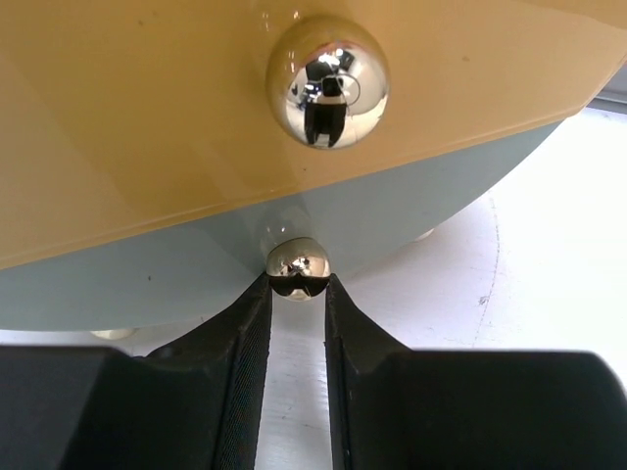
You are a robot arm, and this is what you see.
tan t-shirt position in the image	tan t-shirt not found
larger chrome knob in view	yes
